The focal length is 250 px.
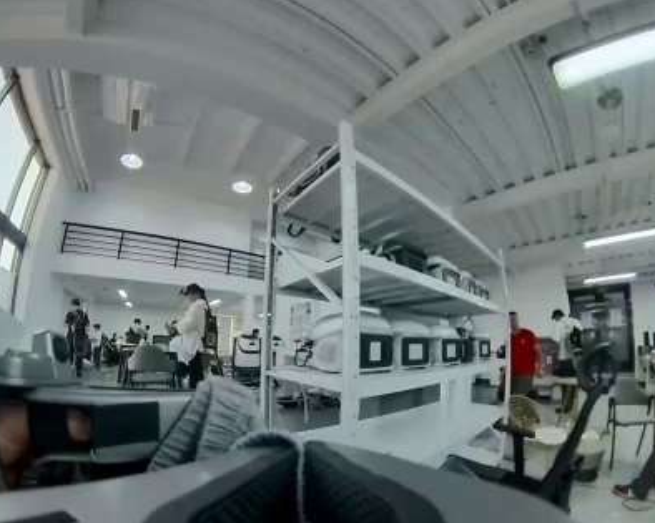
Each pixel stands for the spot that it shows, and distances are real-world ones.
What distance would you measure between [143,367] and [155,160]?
5183 millimetres

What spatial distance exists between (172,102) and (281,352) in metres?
5.476

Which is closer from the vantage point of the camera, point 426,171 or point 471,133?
point 471,133

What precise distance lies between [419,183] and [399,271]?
206.1 cm

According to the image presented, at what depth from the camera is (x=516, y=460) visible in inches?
35.50

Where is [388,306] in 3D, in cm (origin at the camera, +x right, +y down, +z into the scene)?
(46.1, 32.8, 185.1)

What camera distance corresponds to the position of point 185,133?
4516mm

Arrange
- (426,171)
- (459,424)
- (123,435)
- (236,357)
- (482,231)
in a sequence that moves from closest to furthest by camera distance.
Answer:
(123,435) → (459,424) → (426,171) → (482,231) → (236,357)

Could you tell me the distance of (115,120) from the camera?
3866 mm

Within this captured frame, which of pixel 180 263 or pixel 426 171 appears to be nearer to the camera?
pixel 426 171

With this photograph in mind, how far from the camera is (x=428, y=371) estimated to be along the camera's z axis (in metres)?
1.026

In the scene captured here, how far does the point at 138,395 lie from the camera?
0.292 ft

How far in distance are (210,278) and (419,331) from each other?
588.4 centimetres

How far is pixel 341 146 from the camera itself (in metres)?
0.946

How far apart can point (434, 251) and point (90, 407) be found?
2.051 meters

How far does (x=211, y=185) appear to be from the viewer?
19.826 feet

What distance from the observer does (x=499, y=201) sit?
2769 millimetres

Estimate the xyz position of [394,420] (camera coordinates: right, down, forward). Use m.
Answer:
(0.470, 1.035, 1.424)

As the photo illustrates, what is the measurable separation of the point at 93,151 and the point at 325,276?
681.7 centimetres

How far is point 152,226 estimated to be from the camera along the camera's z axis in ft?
18.485

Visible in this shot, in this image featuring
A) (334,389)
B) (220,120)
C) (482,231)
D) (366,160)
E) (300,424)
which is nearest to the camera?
(334,389)

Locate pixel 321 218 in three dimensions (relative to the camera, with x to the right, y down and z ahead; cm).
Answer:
(-3.2, -24.7, 144.9)

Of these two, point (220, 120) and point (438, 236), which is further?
point (220, 120)
